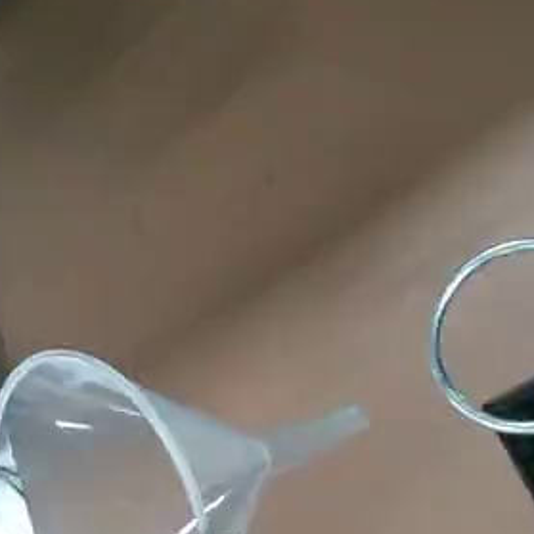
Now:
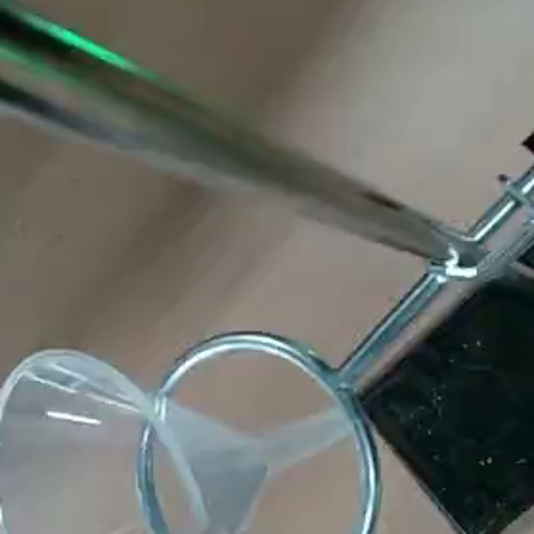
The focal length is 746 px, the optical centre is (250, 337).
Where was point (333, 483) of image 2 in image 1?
[449, 474]
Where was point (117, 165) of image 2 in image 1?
[316, 173]
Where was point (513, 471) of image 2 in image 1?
out of view
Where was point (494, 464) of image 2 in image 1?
out of view
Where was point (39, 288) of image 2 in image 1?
[215, 258]
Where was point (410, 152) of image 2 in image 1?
out of view
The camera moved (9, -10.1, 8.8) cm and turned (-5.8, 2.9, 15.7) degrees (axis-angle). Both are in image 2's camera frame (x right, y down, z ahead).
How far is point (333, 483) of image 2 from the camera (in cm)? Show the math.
Same point in image 1: (449, 474)
Lens distortion: small
Corrected for the turn = (449, 474) rotated by (5.8, -2.9, -15.7) degrees = (426, 345)
Shift in y = 345 - 483 = -138 px
Pixels from centre = 345 - 337 = 8 px
Depth = (focal length × move down - pixels from centre × move ahead) / shift = (746 × (-10.1) - 8 × 8.8) / (-138) = (-7534.6 - 70.4) / (-138) = -7605 / (-138) = 55.1 cm
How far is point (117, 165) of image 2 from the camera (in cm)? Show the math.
Same point in image 1: (316, 173)
Lens distortion: small
Corrected for the turn = (316, 173) rotated by (5.8, -2.9, -15.7) degrees = (221, 86)
Shift in x = 221 - 117 = 104 px
Pixels from centre = 221 - 250 = -29 px
Depth = (focal length × move right - pixels from centre × move ahead) / shift = (746 × 9 - (-29) × 8.8) / 104 = (6714 - (-255.2)) / 104 = 6969.2 / 104 = 67.0 cm
